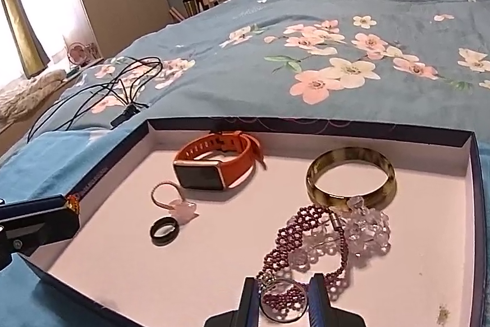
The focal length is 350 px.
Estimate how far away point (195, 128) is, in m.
0.309
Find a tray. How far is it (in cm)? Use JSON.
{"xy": [418, 296], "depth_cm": 16.5}
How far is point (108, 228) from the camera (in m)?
0.255
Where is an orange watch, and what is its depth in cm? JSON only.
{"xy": [196, 172], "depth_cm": 25.3}
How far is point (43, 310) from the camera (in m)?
0.202
